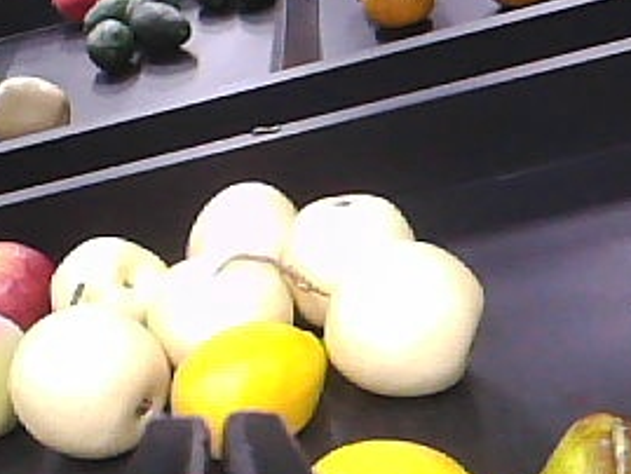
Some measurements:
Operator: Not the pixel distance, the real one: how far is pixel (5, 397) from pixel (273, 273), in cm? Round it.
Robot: approximately 17 cm
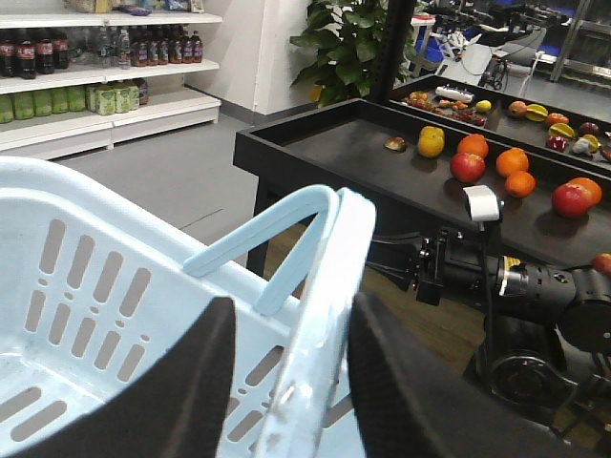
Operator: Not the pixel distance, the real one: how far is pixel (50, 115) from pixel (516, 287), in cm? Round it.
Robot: approximately 275 cm
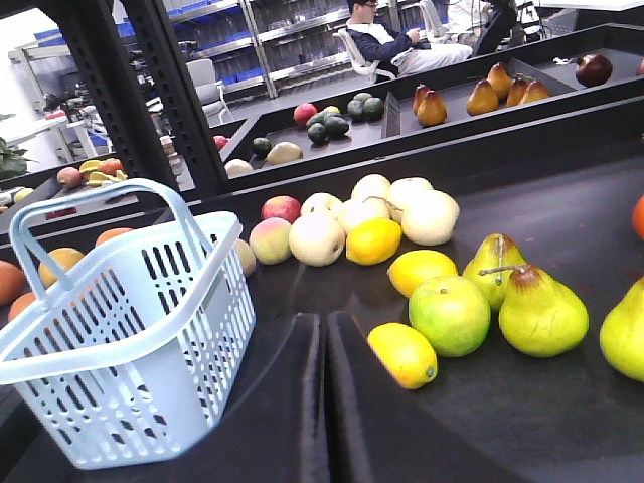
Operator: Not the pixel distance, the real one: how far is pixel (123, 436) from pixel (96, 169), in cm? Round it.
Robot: approximately 154 cm
